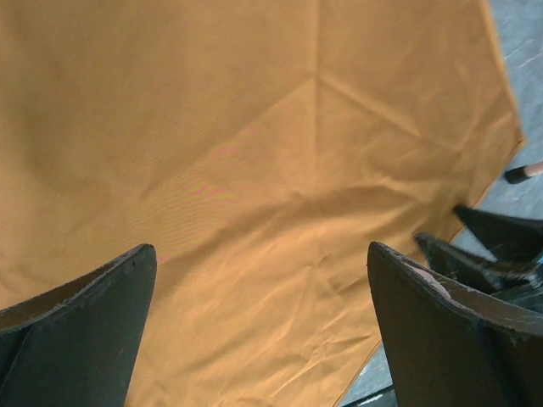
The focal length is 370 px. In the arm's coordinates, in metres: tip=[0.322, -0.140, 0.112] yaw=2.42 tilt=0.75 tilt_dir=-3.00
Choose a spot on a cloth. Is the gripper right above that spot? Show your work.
Cloth: pixel (254, 135)
Where the gripper would land: (174, 188)
Offset right in the image ≈ 0.059 m
Offset up in the image ≈ 0.029 m
Image right, in the arm's axes = (cos(yaw), sin(yaw)) = (cos(2.42), sin(2.42)) = (-0.751, 0.661)
Image up, in the arm's axes = (-sin(yaw), cos(yaw)) = (-0.661, -0.751)
Move = offset right × image right + offset up × image up = 0.059 × (-0.751, 0.661) + 0.029 × (-0.661, -0.751) = (-0.063, 0.017) m
Goal = tip + move = (0.322, -0.140) + (-0.063, 0.017) = (0.259, -0.123) m
Length of the move = √((-0.063)² + 0.017²) = 0.065 m
Lined up (within 0.02 m)? 0.065 ≥ 0.02, so no
